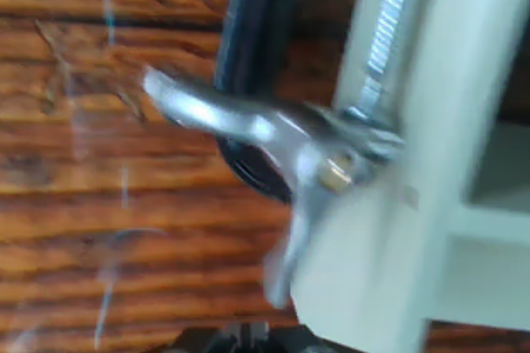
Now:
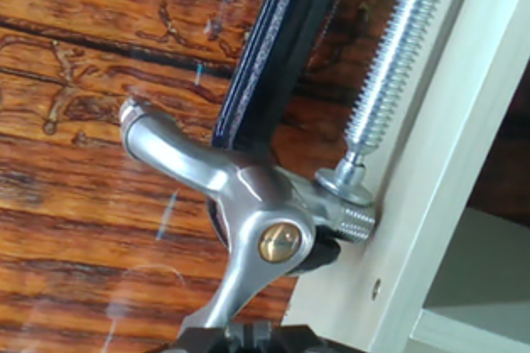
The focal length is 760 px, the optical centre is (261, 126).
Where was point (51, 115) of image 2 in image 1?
[46, 95]
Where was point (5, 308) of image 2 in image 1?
[31, 286]
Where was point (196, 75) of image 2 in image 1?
[184, 33]
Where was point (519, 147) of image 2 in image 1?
hidden
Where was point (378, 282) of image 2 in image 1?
[414, 192]
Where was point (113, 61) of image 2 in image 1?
[100, 33]
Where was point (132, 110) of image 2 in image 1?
[151, 76]
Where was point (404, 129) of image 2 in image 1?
[408, 52]
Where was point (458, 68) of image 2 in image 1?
out of view
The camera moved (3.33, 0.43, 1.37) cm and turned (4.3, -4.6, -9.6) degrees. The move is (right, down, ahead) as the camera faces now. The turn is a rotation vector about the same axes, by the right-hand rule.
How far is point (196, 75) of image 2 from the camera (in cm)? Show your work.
Same point in image 1: (184, 33)
Lens distortion: small
Corrected for the turn = (184, 33) rotated by (-4.3, 4.6, 9.6) degrees = (257, 84)
Parallax in x = 257 - 196 = 61 px
Pixels from centre = 257 - 261 = -4 px
Depth = (focal length × move right - pixels from centre × move ahead) / parallax = (760 × 3.33 - (-4) × 1.37) / 61 = (2530.8 - (-5.48)) / 61 = 2536.28 / 61 = 41.6 cm
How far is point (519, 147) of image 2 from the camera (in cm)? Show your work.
Same point in image 1: hidden, so can't triangulate
Depth by eye ≈ 42.3 cm
